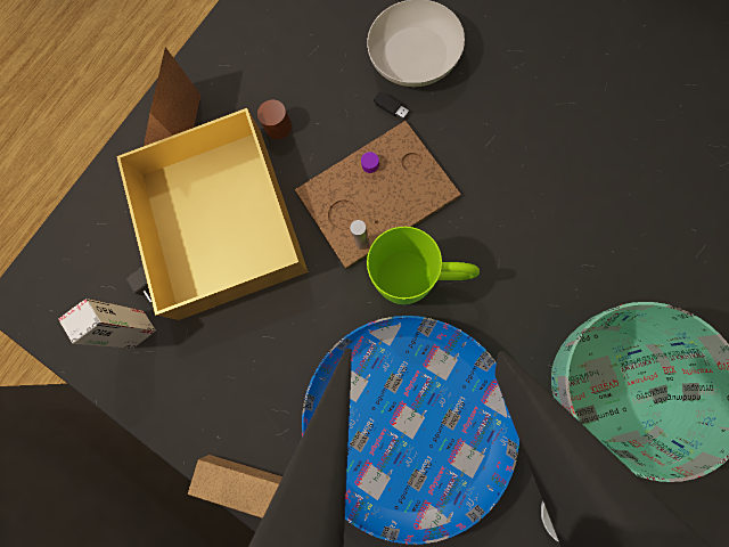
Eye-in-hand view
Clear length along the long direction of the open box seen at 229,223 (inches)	7.6 inches
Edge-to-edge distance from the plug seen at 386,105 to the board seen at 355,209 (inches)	0.2 inches
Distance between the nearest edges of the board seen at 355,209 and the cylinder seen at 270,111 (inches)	2.9 inches
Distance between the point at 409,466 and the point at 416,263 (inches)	8.6 inches
